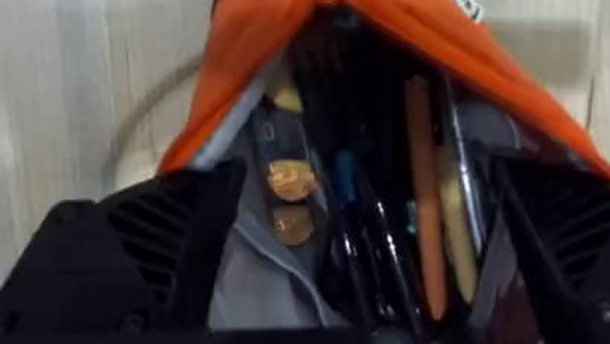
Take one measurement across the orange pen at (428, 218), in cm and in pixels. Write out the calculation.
Real size ≈ 10.7 cm
Edges: (416, 77), (438, 319)
Apparent size = √((438 - 416)² + (319 - 77)²) = 243 px
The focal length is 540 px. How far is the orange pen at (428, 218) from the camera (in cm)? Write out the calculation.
Depth = focal length × real size / apparent size = 540 × 10.7 / 243 = 23.8 cm
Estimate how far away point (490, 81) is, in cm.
17.3
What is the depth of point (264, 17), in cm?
18.5
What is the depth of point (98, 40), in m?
0.253
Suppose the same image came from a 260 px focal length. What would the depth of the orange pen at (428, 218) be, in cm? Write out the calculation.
Depth = focal length × real size / apparent size = 260 × 10.7 / 243 = 11.4 cm
